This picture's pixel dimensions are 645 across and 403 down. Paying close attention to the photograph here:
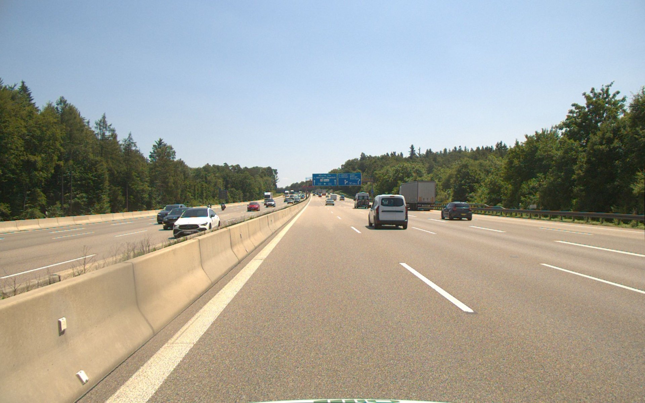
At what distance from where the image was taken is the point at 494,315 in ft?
24.2

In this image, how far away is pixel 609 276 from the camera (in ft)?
37.0

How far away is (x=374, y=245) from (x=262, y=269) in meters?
7.28

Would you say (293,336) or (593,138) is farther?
(593,138)

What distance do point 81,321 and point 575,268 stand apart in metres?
11.3

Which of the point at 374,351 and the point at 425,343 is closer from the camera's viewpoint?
the point at 374,351

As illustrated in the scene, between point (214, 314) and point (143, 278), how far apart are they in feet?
4.31

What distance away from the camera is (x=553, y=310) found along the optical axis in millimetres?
7801

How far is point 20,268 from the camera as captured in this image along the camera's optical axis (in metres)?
16.1

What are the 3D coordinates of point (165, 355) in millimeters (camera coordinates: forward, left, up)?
(5318, 1594, -1466)

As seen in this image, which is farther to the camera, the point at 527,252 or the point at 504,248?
the point at 504,248

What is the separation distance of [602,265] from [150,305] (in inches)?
443

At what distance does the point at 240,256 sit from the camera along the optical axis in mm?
13432

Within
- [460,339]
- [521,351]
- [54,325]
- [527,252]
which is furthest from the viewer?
[527,252]

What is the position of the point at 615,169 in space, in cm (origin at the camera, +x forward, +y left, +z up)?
(4564, -2424, 230)

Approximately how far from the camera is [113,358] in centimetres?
475

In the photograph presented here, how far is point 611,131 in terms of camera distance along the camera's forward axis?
155ft

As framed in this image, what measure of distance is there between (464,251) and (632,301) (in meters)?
8.15

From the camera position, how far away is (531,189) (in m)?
61.0

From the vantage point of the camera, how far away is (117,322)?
5296mm

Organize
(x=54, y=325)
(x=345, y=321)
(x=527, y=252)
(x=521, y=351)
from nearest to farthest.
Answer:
(x=54, y=325) → (x=521, y=351) → (x=345, y=321) → (x=527, y=252)

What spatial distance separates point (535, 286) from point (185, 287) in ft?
20.5

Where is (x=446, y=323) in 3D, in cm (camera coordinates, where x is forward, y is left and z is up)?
(688, -151, -152)
